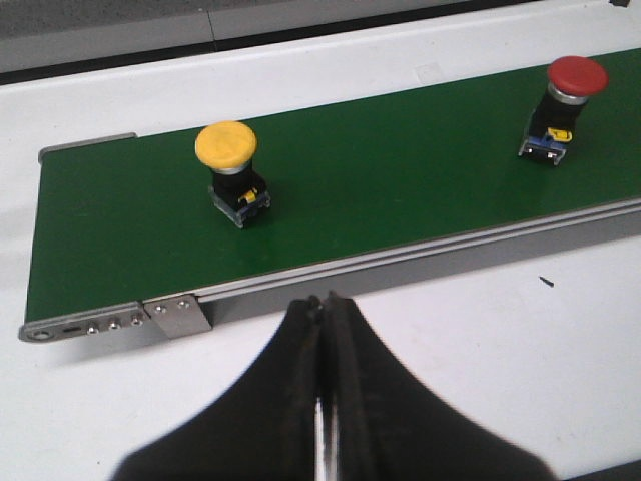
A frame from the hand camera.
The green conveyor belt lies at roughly 38.5 cm from the camera.
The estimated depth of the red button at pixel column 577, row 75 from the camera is 33.8 cm.
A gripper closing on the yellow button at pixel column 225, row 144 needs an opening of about 3.8 cm.
